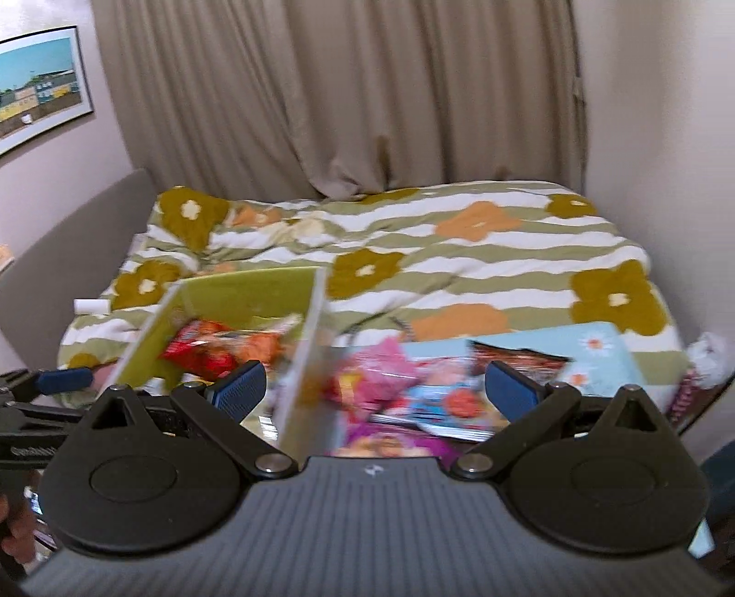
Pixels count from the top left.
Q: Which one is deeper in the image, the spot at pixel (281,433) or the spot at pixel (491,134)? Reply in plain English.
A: The spot at pixel (491,134) is the farther one.
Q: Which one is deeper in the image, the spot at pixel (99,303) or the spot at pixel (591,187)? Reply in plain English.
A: The spot at pixel (591,187) is the farther one.
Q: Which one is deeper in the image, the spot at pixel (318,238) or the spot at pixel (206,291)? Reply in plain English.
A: The spot at pixel (318,238) is the farther one.
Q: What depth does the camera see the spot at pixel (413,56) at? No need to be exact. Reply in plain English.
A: It's 113cm away.
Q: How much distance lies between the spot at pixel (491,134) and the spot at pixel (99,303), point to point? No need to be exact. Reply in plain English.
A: Approximately 164cm.
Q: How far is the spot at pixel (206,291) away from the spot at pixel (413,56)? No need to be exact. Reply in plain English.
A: 120cm
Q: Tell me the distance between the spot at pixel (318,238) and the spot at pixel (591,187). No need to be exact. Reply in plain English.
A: I get 118cm.
